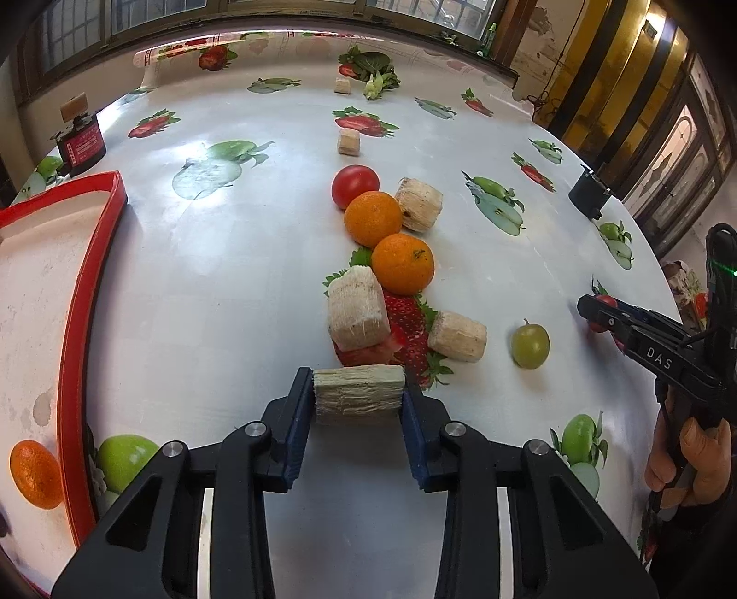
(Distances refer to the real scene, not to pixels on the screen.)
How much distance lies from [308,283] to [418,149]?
21.3 centimetres

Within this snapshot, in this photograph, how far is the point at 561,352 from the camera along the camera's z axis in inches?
6.61

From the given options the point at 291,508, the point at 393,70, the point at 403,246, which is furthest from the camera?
the point at 393,70

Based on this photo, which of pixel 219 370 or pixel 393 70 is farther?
pixel 393 70

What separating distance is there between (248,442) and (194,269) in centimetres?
11.7

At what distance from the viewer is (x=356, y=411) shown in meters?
0.101

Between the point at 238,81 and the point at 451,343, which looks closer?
the point at 451,343

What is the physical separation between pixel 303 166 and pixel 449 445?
0.733ft

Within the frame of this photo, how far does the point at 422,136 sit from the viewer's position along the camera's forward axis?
294mm

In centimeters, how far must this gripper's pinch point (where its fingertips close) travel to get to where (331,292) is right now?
4.2

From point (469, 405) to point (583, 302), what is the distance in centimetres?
14.5

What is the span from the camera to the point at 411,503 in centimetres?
10.6

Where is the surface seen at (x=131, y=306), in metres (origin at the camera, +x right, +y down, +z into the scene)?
(-0.129, 0.002, 0.127)

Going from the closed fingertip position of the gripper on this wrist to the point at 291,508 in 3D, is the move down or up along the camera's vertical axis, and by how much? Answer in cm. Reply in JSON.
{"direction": "down", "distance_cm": 5.4}

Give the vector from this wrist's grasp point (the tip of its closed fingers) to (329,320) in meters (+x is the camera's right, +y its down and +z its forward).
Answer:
(-0.011, -0.026, 0.001)

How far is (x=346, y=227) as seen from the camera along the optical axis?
0.567 ft

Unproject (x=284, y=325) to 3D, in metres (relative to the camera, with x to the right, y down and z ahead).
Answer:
(-0.036, 0.011, 0.142)

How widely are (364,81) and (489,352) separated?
491 millimetres

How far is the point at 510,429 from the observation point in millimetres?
133

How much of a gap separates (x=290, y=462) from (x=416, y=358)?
0.306 feet

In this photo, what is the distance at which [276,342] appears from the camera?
13.6 cm

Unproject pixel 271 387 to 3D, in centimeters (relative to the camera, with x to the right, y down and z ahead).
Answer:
(-3.8, 3.9, 12.5)

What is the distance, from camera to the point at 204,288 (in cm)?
14.4

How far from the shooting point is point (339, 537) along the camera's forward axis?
93 millimetres

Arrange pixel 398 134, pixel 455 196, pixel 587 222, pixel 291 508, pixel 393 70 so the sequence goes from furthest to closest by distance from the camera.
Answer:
pixel 393 70 → pixel 587 222 → pixel 398 134 → pixel 455 196 → pixel 291 508

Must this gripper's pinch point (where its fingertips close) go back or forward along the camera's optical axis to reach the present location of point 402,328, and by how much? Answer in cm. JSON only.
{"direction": "forward", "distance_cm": 2.4}

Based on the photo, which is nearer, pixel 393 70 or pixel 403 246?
pixel 403 246
